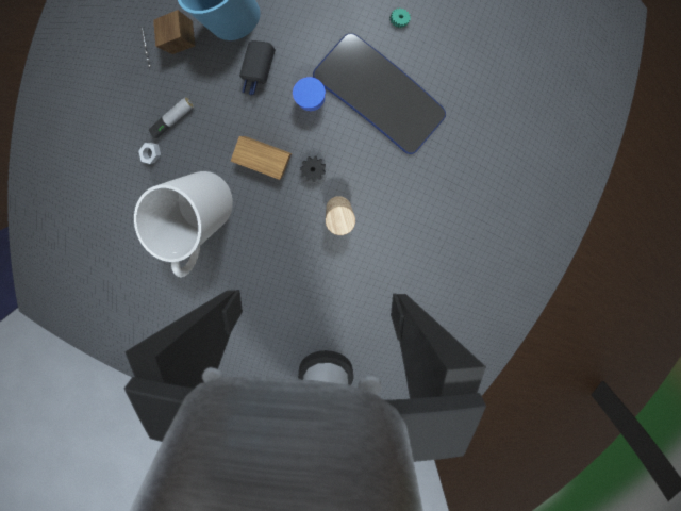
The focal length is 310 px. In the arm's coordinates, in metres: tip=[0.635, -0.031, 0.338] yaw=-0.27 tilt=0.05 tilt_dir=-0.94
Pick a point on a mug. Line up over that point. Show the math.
Mug: pixel (177, 218)
Going straight down, the gripper lands at: (323, 194)
Offset right in the picture ~ -0.193 m
Offset up in the picture ~ -0.023 m
Picture right, in the arm's axes = (cos(yaw), sin(yaw)) = (cos(-0.27), sin(-0.27)) = (0.964, -0.267)
Picture up, in the arm's axes = (-sin(yaw), cos(yaw)) = (0.267, 0.964)
Move = offset right * picture right + offset up * picture up = -0.193 * (0.964, -0.267) + (-0.023) * (0.267, 0.964) = (-0.192, 0.029) m
New position = tip + move = (0.635, -0.031) + (-0.192, 0.029) = (0.443, -0.002) m
Length of the move = sqrt((-0.192)**2 + 0.029**2) = 0.194 m
Already lined up (within 0.02 m)? 0.194 >= 0.02, so no
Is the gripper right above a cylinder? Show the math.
Cylinder: pixel (339, 216)
Going straight down, the gripper lands at: (323, 194)
Offset right in the picture ~ 0.018 m
Offset up in the picture ~ -0.014 m
Picture right, in the arm's axes = (cos(yaw), sin(yaw)) = (cos(-0.27), sin(-0.27)) = (0.964, -0.267)
Picture up, in the arm's axes = (-sin(yaw), cos(yaw)) = (0.267, 0.964)
Move = offset right * picture right + offset up * picture up = 0.018 * (0.964, -0.267) + (-0.014) * (0.267, 0.964) = (0.014, -0.018) m
New position = tip + move = (0.635, -0.031) + (0.014, -0.018) = (0.649, -0.049) m
Length of the move = sqrt(0.014**2 + (-0.018)**2) = 0.023 m
Lined up (within 0.02 m)? 0.023 >= 0.02, so no
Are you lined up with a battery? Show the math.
Battery: pixel (170, 117)
Going straight down, the gripper lands at: (323, 194)
Offset right in the picture ~ -0.193 m
Offset up in the picture ~ 0.108 m
Picture right, in the arm's axes = (cos(yaw), sin(yaw)) = (cos(-0.27), sin(-0.27)) = (0.964, -0.267)
Picture up, in the arm's axes = (-sin(yaw), cos(yaw)) = (0.267, 0.964)
Move = offset right * picture right + offset up * picture up = -0.193 * (0.964, -0.267) + 0.108 * (0.267, 0.964) = (-0.157, 0.156) m
New position = tip + move = (0.635, -0.031) + (-0.157, 0.156) = (0.478, 0.125) m
Length of the move = sqrt((-0.157)**2 + 0.156**2) = 0.221 m
Lined up (within 0.02 m)? 0.221 >= 0.02, so no
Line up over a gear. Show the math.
Gear: pixel (309, 171)
Going straight down, the gripper lands at: (323, 194)
Offset right in the picture ~ -0.017 m
Offset up in the picture ~ 0.031 m
Picture right, in the arm's axes = (cos(yaw), sin(yaw)) = (cos(-0.27), sin(-0.27)) = (0.964, -0.267)
Picture up, in the arm's axes = (-sin(yaw), cos(yaw)) = (0.267, 0.964)
Move = offset right * picture right + offset up * picture up = -0.017 * (0.964, -0.267) + 0.031 * (0.267, 0.964) = (-0.008, 0.034) m
New position = tip + move = (0.635, -0.031) + (-0.008, 0.034) = (0.627, 0.003) m
Length of the move = sqrt((-0.008)**2 + 0.034**2) = 0.035 m
Already lined up (within 0.02 m)? 0.035 >= 0.02, so no
